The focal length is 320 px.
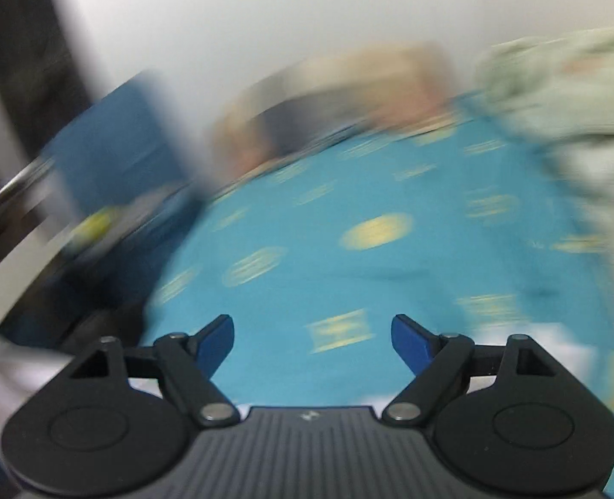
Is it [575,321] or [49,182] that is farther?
[49,182]

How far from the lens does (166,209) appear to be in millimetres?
963

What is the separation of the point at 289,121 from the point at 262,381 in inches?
29.95

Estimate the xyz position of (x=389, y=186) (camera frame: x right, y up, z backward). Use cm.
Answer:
(14.8, 11.3, -55.4)

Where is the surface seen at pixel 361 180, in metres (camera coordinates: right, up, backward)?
(0.106, 0.136, -0.610)

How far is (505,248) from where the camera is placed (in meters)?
0.35

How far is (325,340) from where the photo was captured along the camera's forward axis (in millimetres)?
329

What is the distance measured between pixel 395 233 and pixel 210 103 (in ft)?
3.32

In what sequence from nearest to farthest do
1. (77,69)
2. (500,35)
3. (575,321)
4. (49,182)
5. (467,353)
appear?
(467,353)
(575,321)
(500,35)
(77,69)
(49,182)

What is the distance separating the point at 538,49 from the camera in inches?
13.92

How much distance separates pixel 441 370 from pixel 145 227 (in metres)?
1.02

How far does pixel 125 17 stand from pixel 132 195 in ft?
2.60

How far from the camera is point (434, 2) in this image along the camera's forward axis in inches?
33.84

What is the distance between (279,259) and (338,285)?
0.14 metres

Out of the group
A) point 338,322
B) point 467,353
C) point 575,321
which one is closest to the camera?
point 467,353

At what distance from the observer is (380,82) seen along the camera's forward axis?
832mm

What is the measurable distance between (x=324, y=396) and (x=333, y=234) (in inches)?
10.76

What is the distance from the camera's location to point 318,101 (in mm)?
869

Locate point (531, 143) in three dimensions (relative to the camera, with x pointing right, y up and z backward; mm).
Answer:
(432, 204, -476)

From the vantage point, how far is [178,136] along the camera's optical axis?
1189mm

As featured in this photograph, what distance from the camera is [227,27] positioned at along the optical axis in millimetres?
948

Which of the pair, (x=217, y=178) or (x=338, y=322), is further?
(x=217, y=178)
